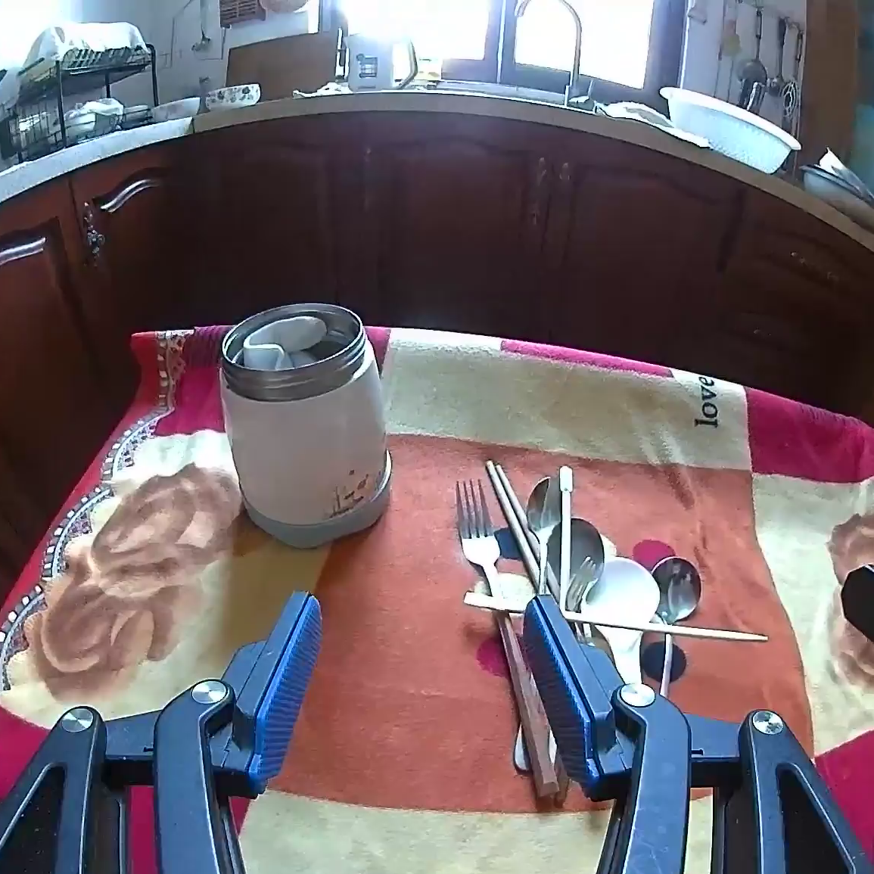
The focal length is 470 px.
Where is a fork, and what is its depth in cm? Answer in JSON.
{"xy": [474, 524], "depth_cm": 31.7}
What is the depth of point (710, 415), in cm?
35.8
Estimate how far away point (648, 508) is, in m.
0.330
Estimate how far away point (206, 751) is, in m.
0.064
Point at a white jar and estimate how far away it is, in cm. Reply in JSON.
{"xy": [306, 432], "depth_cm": 23.9}
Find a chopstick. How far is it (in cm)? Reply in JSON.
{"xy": [474, 599], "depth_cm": 27.5}
